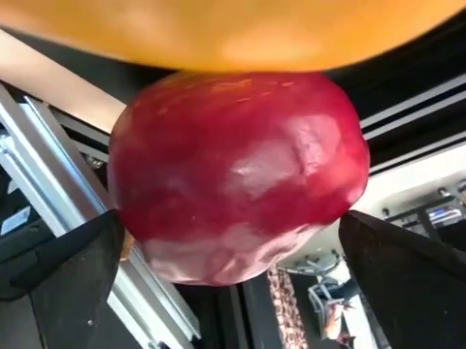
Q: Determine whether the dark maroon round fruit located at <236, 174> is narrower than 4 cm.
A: No
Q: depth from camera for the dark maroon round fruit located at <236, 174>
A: 7.9 cm
